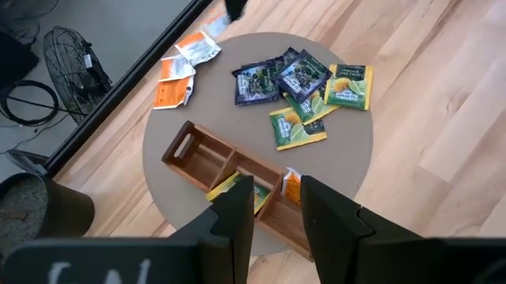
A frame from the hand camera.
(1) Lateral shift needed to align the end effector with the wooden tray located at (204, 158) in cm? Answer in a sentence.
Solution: To line the gripper up with the wooden tray, it needs to move 9.1 cm to the left.
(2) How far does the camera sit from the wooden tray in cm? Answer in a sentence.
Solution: In this image, the depth of the wooden tray is roughly 40.5 cm.
